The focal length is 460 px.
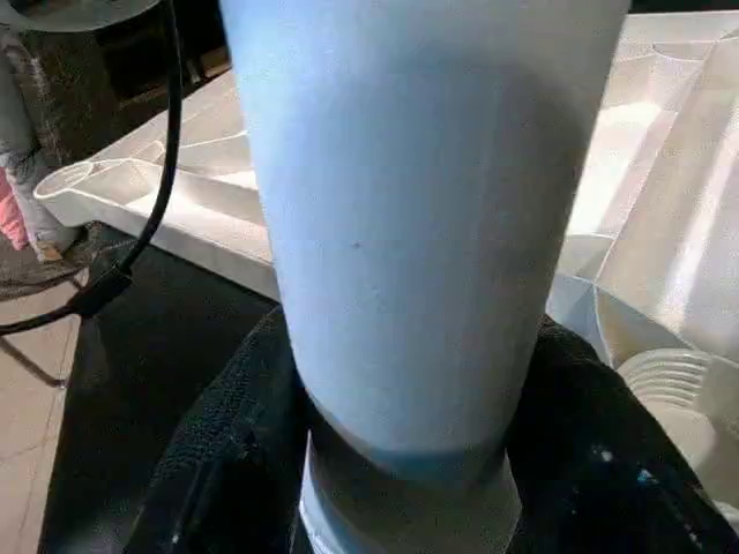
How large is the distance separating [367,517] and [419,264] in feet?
0.169

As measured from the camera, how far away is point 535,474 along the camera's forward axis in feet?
0.234

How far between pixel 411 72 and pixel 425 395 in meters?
0.041

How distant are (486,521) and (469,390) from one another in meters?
0.034

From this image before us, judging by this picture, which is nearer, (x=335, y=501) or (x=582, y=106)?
(x=582, y=106)

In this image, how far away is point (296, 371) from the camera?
0.247 ft

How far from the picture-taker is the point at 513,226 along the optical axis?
52 mm

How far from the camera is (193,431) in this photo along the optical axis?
0.062 metres

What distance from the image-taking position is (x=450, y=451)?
0.070 meters

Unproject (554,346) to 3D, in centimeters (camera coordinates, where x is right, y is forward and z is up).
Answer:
(3.1, 7.6, -1.1)

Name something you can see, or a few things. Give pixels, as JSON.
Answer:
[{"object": "round corner socket", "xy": [681, 398]}]

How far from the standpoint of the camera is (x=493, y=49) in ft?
0.137

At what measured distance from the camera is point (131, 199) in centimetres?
41.1

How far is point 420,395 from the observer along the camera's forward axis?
0.207 ft

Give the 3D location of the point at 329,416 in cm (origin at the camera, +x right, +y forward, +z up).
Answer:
(-0.6, 7.1, -2.1)

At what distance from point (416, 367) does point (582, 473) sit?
0.027 m

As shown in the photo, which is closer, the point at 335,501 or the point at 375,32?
the point at 375,32
